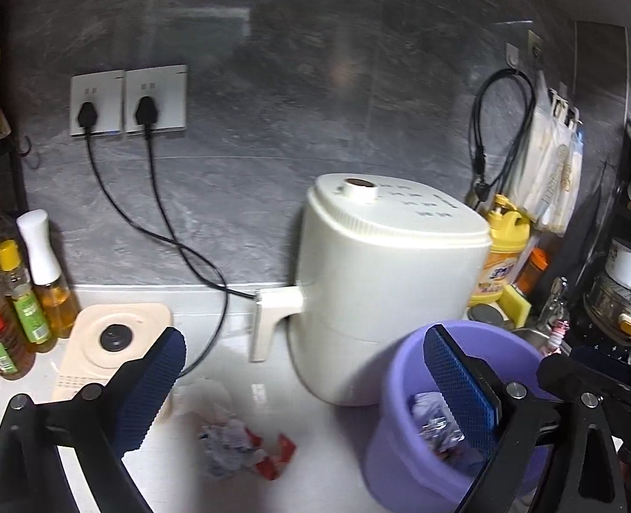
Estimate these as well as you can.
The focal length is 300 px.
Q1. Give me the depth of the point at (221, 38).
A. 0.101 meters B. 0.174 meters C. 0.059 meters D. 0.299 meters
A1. D

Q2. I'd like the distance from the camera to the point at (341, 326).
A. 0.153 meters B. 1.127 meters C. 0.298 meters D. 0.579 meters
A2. C

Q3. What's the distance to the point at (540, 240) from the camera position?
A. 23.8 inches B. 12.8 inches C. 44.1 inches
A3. A

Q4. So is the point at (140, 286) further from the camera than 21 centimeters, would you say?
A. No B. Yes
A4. B

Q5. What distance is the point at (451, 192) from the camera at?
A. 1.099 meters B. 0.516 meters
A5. B

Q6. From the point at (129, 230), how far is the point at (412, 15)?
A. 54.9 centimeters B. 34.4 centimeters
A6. A

